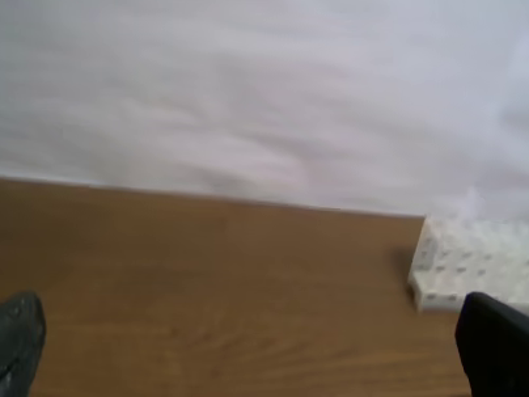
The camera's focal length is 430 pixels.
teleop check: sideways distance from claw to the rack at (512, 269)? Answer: About 0.268 meters to the right, I think.
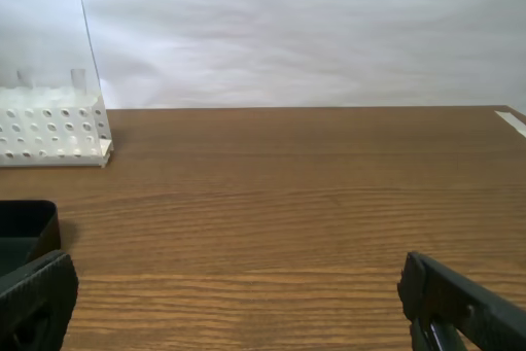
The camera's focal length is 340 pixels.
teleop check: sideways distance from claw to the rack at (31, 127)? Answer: About 0.282 meters to the left, I think.
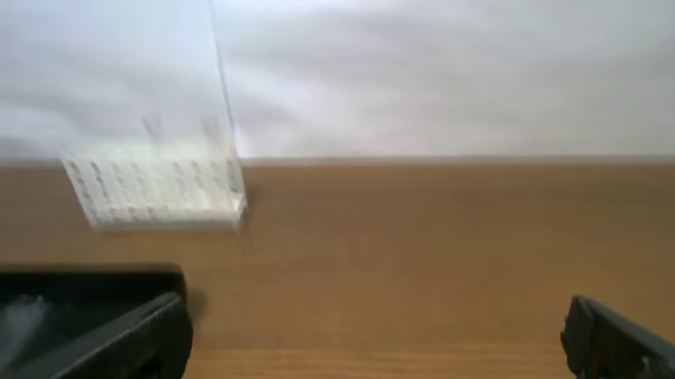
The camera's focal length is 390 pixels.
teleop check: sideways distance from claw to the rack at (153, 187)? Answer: About 0.277 meters to the left, I think.
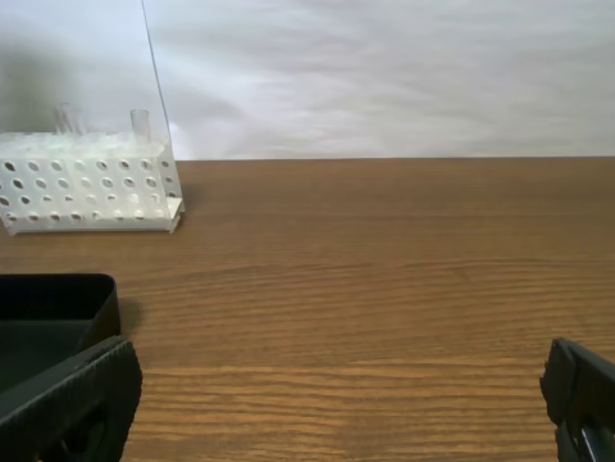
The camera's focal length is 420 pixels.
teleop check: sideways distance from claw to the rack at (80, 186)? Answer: About 0.287 meters to the left, I think.
